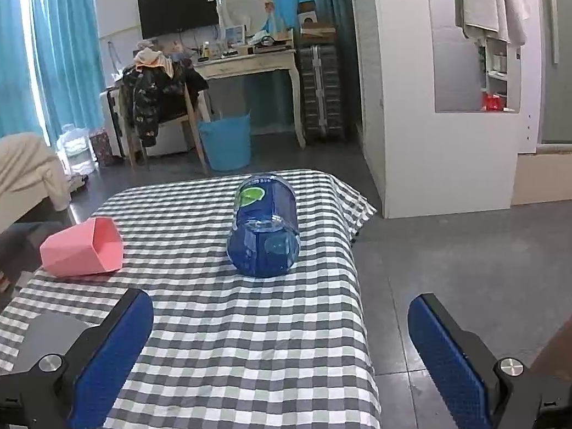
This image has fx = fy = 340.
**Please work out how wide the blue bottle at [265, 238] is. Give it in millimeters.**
58 millimeters.

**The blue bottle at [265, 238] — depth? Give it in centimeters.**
29.6 centimeters.

